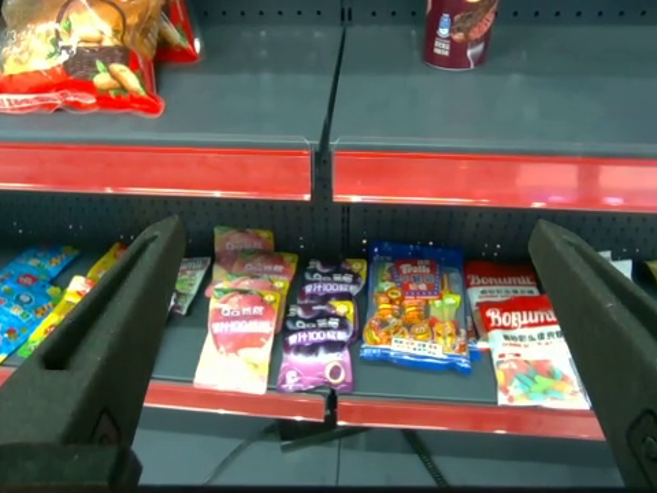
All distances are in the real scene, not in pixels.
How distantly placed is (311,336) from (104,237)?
1.575 feet

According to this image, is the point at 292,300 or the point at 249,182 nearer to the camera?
the point at 249,182

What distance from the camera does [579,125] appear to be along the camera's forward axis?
37.1 centimetres

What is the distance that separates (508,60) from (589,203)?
206 millimetres

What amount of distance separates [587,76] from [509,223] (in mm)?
363

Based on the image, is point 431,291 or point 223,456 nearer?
point 431,291

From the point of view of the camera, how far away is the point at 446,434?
3.110 feet

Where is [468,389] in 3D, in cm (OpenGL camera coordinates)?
(20.0, -20.3, -63.2)

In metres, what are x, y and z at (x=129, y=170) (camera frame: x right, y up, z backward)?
(-0.165, 0.063, -0.377)

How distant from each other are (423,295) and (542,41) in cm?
38.0

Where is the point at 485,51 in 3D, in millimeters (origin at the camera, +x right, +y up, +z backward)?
(161, 198, -460)

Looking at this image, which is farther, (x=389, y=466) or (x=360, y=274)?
(x=389, y=466)

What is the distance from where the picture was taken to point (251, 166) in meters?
0.364

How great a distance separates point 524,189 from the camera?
351mm

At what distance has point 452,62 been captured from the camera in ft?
1.496

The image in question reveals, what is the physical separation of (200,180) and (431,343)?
42.9 cm

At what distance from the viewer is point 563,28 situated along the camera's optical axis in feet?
1.780

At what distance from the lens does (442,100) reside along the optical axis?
41.3 cm

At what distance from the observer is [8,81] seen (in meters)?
0.419

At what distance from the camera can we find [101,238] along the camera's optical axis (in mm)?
883

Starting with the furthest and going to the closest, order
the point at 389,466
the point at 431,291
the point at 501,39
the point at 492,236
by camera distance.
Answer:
the point at 389,466
the point at 492,236
the point at 431,291
the point at 501,39

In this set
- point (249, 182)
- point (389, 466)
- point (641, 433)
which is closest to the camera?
point (641, 433)

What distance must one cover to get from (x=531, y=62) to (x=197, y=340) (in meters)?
0.586
